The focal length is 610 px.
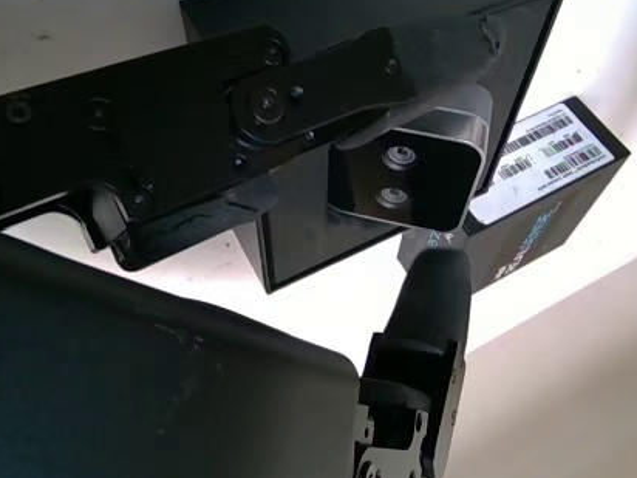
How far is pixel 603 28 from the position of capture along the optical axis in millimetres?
247

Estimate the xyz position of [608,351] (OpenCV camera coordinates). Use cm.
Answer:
(37.2, 14.4, 78.7)

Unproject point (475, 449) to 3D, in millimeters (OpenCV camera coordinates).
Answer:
(186, 249, 737)

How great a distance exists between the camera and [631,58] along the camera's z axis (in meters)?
0.284

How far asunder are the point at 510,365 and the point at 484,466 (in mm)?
124

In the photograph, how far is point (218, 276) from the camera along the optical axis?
0.865 ft

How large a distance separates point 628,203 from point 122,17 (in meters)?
0.503

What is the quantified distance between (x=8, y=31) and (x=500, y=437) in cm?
73.8

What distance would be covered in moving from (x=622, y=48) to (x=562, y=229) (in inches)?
3.87

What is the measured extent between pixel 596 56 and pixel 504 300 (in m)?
0.378

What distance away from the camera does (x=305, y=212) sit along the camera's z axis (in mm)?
168

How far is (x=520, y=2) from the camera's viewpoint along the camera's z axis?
0.140 meters

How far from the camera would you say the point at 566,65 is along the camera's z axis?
25.9cm

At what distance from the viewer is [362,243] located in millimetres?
202

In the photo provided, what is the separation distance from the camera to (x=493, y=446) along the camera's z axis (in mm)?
739

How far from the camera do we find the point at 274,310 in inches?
12.72

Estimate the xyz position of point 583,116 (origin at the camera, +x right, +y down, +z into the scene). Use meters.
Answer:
(0.125, -0.058, 0.284)
